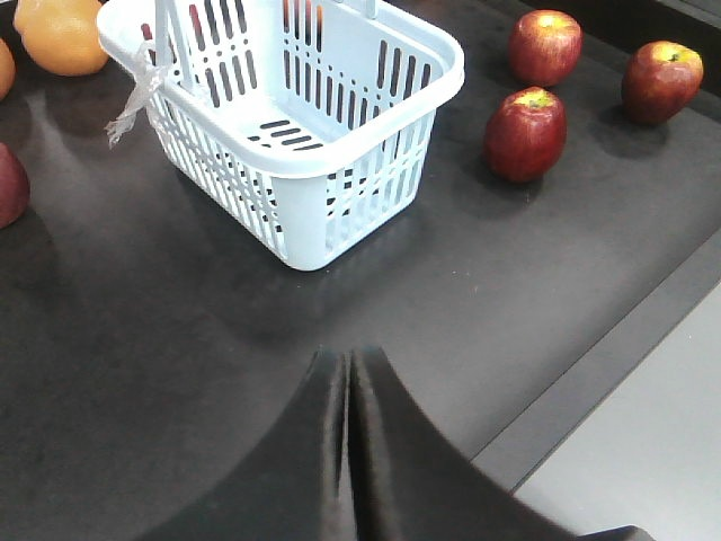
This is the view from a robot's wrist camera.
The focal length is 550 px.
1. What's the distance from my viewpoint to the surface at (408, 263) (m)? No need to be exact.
Looks like 0.48 m.
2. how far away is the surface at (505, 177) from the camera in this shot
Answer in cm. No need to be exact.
I'd estimate 53 cm.
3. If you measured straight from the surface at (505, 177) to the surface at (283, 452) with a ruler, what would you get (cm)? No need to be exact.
Around 49 cm.
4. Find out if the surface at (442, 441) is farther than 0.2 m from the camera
Nope
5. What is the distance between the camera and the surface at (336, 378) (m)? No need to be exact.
About 0.10 m from the camera.
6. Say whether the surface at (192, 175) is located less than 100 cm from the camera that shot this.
Yep
